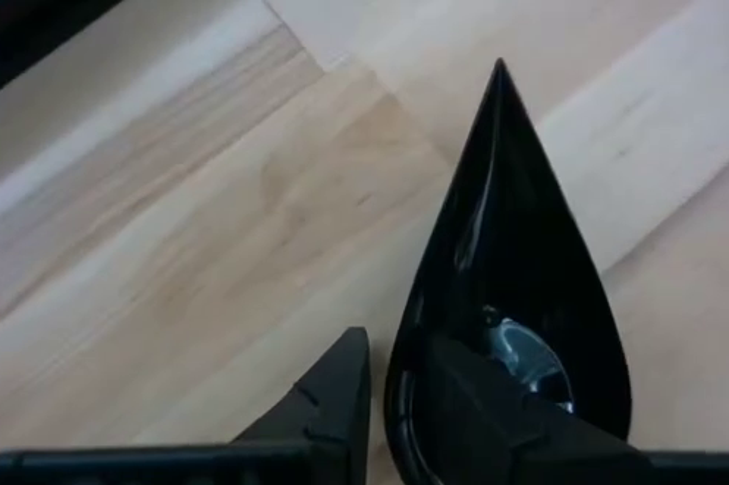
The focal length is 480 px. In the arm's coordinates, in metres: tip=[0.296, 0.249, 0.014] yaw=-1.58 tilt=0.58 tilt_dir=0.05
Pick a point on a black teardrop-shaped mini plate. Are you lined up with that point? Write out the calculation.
Black teardrop-shaped mini plate: at (515, 249)
Where the gripper would land: (401, 350)
Error right in the image ≈ 0.022 m
Error up in the image ≈ 0.019 m
Image right, in the arm's axes = (cos(yaw), sin(yaw)) = (cos(-1.58), sin(-1.58)) = (-0.009, -1.000)
Image up, in the arm's axes = (-sin(yaw), cos(yaw)) = (1.000, -0.009)
Move = error right * image right + error up * image up = 0.022 * (-0.009, -1.000) + 0.019 * (1.000, -0.009) = (0.019, -0.022) m
Target = tip + move = (0.296, 0.249) + (0.019, -0.022) = (0.315, 0.227) m
Length of the move = sqrt(0.019^2 + (-0.022)^2) = 0.029 m
Lined up (within 0.02 m)? 0.029 >= 0.02, so no
